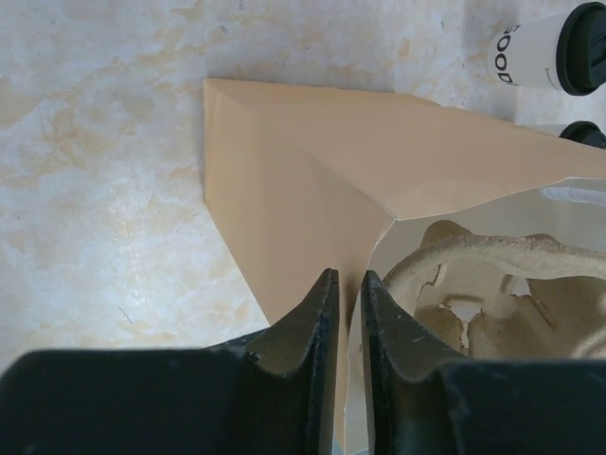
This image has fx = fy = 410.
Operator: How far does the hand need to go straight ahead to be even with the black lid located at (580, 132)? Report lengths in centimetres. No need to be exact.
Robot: about 28 centimetres
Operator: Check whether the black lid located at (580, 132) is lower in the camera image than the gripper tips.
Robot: no
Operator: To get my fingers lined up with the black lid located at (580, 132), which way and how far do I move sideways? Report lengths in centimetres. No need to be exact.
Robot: right: 25 centimetres
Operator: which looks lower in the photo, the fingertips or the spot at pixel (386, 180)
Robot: the fingertips
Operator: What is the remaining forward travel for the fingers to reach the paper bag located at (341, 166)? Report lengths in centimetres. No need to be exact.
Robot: about 4 centimetres
